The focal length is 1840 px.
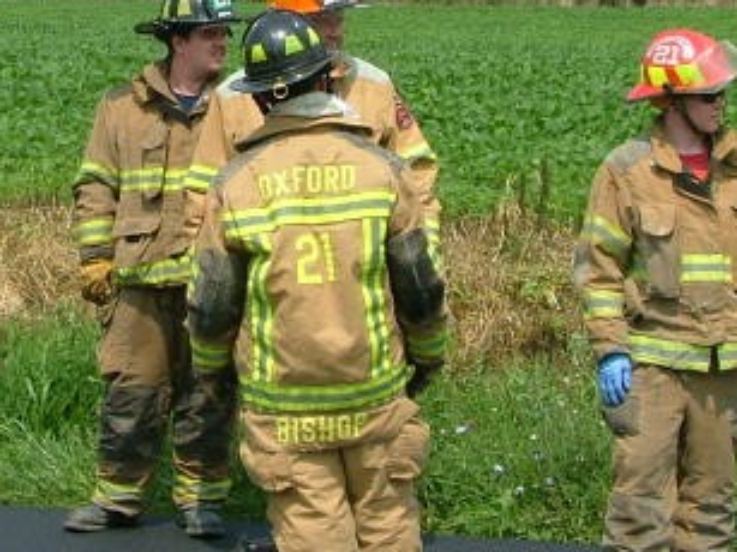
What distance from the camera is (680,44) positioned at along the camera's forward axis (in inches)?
228

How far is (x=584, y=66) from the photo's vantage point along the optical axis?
73.3ft

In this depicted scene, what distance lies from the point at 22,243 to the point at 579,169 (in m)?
4.15

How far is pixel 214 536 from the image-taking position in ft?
22.5

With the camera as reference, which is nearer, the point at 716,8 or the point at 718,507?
the point at 718,507

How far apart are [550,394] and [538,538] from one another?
1.37 m

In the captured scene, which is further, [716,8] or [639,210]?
[716,8]

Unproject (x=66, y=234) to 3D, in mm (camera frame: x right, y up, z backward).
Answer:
(-1803, 247, -10881)

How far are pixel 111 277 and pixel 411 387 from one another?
1.70 m

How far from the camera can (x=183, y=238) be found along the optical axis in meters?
6.86

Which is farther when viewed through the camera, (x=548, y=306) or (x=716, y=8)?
(x=716, y=8)

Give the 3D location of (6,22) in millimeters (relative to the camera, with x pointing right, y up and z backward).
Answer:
(-7863, 5494, -39276)

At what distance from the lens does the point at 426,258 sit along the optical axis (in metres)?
5.47

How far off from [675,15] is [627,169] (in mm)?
38759

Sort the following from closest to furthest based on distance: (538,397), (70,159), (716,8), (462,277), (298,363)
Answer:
1. (298,363)
2. (538,397)
3. (462,277)
4. (70,159)
5. (716,8)

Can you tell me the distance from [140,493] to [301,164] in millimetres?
2115

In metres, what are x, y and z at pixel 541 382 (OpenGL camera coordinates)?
(0.78, -0.48, -8.50)

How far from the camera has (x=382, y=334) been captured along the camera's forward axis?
5.43m

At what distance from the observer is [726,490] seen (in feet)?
19.6

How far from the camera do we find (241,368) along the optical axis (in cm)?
555

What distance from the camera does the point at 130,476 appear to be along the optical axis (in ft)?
22.9

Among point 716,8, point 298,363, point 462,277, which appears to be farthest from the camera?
point 716,8

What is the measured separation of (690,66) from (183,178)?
6.73ft
